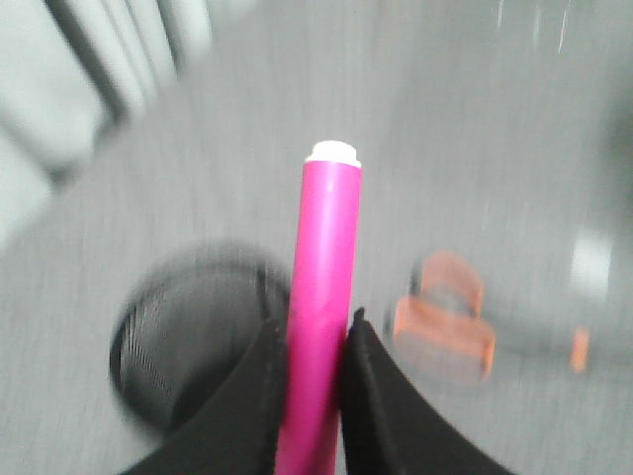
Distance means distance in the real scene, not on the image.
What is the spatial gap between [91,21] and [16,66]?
7.8 centimetres

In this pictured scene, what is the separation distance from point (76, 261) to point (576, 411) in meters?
0.350

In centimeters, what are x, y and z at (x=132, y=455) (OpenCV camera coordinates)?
(-10.5, 13.4, 27.8)

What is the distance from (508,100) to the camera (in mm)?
479

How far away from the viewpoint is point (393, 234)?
0.375 meters

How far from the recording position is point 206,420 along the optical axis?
0.237 ft

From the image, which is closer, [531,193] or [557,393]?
[557,393]

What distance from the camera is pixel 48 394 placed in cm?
30.4

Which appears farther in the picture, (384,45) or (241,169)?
(384,45)

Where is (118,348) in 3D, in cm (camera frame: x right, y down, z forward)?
(-8.8, 5.8, 21.8)

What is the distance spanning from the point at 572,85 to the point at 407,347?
340 millimetres

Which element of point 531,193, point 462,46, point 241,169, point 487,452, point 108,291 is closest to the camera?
point 487,452

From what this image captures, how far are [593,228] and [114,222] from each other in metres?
0.372

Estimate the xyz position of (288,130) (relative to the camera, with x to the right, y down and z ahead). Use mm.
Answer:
(-28, -84, 466)

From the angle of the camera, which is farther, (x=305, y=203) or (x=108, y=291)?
(x=108, y=291)

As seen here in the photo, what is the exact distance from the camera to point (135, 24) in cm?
47.8

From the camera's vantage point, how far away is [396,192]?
405mm

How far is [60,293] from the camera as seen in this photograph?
0.352m

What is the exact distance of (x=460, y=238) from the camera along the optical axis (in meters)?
0.368

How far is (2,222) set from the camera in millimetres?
385

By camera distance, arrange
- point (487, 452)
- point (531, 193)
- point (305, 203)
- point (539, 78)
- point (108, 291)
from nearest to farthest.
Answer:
point (305, 203)
point (487, 452)
point (108, 291)
point (531, 193)
point (539, 78)

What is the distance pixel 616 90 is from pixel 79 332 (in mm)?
518

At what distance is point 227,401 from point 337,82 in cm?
46.7
